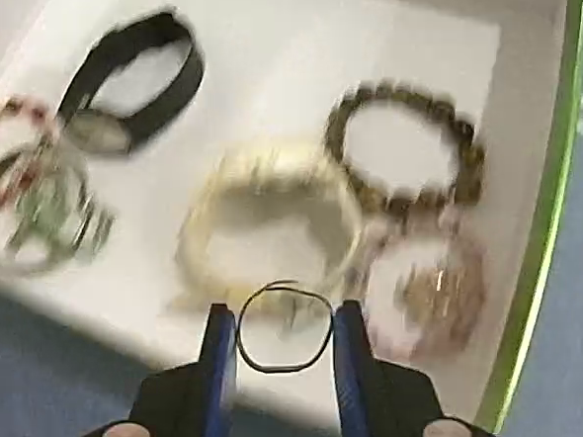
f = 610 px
Let's figure out how wide the black watch is. (Unit: cm) Return JSON.
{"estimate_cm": 7.7}
